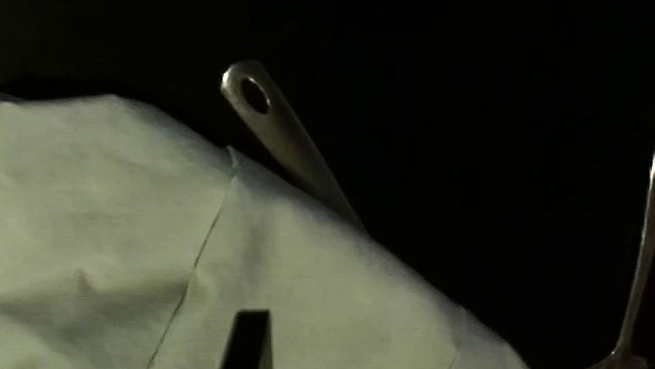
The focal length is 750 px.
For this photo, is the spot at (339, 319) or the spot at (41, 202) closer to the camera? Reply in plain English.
The spot at (41, 202) is closer.
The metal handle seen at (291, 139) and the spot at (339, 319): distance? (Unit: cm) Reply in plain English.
My estimate is 9.2 centimetres.
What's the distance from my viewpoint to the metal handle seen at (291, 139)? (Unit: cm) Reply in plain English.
Somewhere near 32.8 centimetres.
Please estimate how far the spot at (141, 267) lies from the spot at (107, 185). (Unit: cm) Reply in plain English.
Just about 4.1 centimetres.
